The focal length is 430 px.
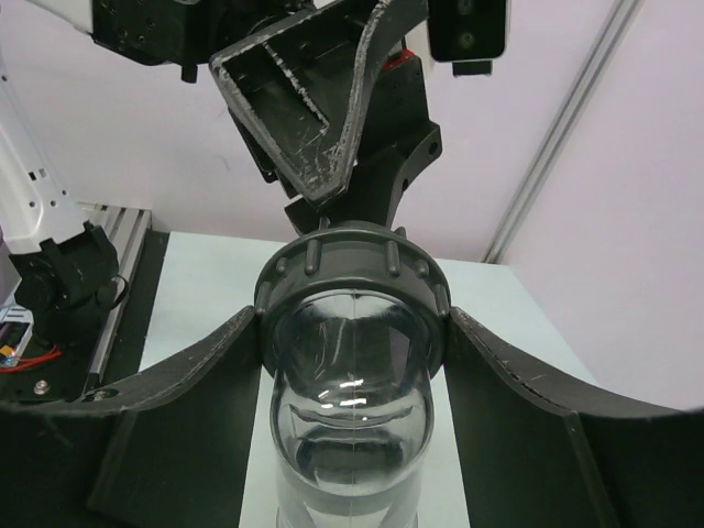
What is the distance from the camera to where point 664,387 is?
1.953 ft

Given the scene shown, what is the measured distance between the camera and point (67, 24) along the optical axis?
58.4 centimetres

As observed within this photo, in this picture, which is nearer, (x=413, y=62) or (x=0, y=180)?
(x=413, y=62)

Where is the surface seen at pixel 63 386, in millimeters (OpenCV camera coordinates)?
(-317, 130, 459)

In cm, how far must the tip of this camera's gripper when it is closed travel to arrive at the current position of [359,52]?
11.1

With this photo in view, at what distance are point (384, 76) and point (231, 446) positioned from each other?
195mm

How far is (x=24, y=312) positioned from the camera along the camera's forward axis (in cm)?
52.6

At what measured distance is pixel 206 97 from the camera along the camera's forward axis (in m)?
0.677

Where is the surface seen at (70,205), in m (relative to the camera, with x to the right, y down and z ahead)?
(-0.296, -0.064, 0.440)

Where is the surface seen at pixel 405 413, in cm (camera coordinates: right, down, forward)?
(1.4, 4.1, 12.1)

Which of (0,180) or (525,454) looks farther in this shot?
(0,180)

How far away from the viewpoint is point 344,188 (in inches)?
5.88

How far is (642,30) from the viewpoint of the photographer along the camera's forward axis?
680 mm

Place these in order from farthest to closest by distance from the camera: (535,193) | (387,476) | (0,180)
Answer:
(535,193) → (0,180) → (387,476)

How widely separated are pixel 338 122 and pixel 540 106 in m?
0.768

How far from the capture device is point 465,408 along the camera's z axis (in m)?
0.116

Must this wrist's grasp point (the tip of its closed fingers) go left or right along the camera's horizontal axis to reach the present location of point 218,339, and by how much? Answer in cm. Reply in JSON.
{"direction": "left", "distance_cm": 3.4}

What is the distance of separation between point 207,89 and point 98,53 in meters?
0.152

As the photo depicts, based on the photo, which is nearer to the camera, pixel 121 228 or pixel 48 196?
pixel 48 196

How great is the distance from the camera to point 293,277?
0.134 metres

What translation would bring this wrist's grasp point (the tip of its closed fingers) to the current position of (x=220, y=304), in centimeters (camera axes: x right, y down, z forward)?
(-20.0, 3.8, 48.3)

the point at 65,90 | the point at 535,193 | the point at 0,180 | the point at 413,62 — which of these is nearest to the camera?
the point at 413,62

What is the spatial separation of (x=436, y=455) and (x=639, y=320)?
38.1 centimetres

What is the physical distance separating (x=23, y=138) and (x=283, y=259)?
1.320 feet

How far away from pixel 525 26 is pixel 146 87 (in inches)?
24.26

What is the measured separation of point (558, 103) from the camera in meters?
0.806

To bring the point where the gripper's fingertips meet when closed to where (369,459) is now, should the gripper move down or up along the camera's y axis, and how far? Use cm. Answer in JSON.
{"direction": "down", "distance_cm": 3.7}
